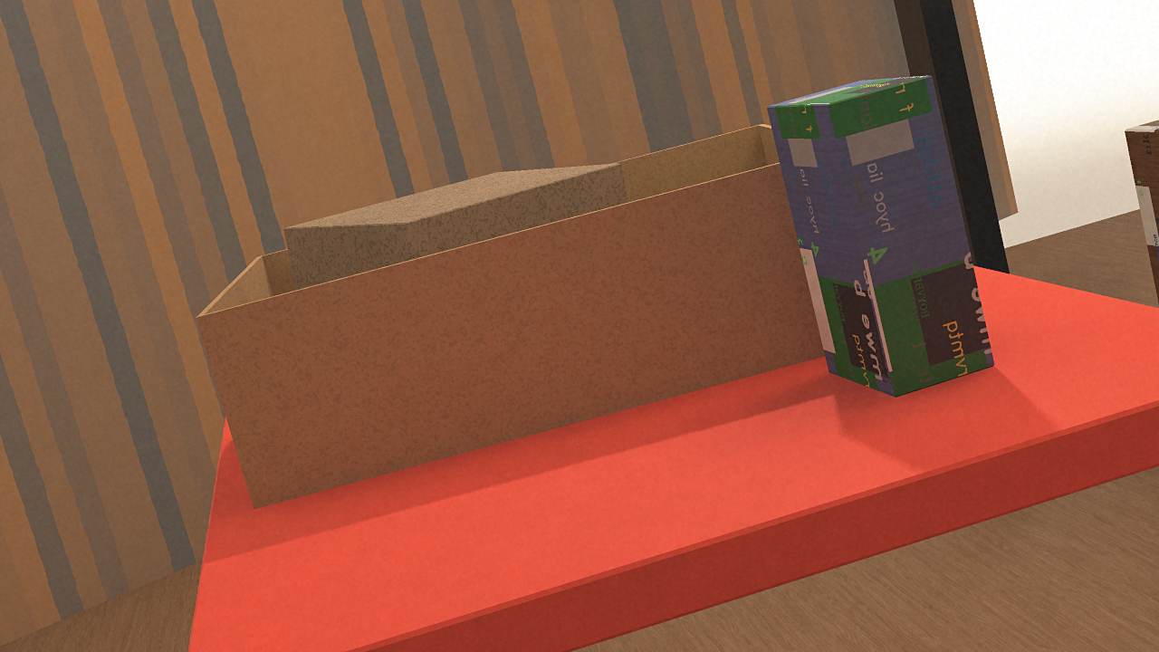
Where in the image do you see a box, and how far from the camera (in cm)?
(882, 234), 85.6 cm

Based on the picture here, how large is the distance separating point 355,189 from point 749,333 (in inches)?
150.89

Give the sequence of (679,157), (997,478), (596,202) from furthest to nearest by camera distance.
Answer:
(679,157)
(596,202)
(997,478)

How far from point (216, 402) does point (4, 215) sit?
74.1 centimetres

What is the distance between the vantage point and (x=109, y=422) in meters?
4.305

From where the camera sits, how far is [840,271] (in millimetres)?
892

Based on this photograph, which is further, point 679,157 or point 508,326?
point 679,157

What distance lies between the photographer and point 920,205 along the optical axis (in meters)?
0.860

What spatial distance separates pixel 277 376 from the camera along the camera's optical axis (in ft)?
3.213

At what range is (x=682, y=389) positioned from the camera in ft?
3.275

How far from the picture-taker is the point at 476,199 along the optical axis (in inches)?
42.32

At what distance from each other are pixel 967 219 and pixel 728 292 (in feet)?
7.587

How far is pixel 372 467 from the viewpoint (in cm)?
99.2

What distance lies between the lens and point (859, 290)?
873 mm

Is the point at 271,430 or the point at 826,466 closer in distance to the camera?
the point at 826,466

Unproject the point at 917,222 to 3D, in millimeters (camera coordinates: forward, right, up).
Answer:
(860, 175, 54)

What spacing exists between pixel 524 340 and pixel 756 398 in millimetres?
144

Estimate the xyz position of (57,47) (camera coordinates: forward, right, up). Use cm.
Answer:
(423.3, -133.0, 71.0)
